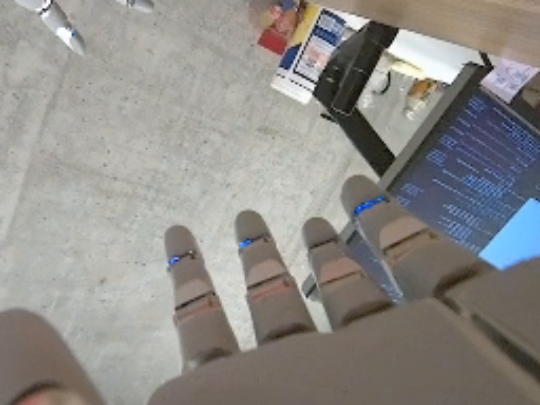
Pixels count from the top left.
Measured from the camera, point x=110, y=311 sits behind point x=53, y=79 by 0.41 m.
The segment joining point x=117, y=22 and point x=201, y=178 has a length of 0.50 m.
The estimated depth of point x=201, y=178 from the camera is 1.38 m.
Comparing how far point x=117, y=22 and point x=216, y=64 are from the camera, the nearer is point x=117, y=22.
The depth of point x=136, y=260 is 1.35 m.
Measured from the camera, point x=55, y=300 is 1.22 m away.
